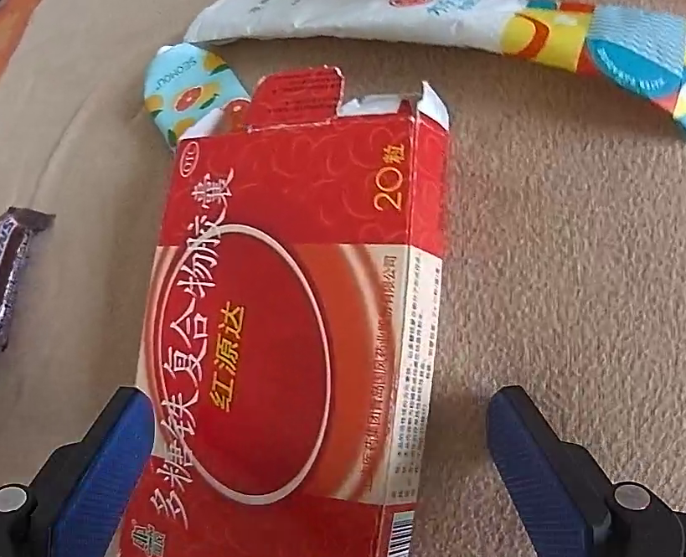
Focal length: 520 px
Distance from camera to the long printed sachet @ (457,26): does it exceed 3 inches? Answer yes or no.
Answer:
Yes.
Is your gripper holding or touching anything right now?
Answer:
No, your gripper's jaws are open around the lower part of the red box and don't appear to be gripping it.
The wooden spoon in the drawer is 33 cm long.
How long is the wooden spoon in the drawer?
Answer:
33 cm
How much distance separates the camera from the point at (246,163)? I need it in inches. Just the number.
Answer:
5.4
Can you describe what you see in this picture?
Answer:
An opened red box with Chinese writing lies on a beige-brown fabric surface between two blue-and-black gripper fingers, with colourful printed packets behind it and a dark wrapper at the left edge.
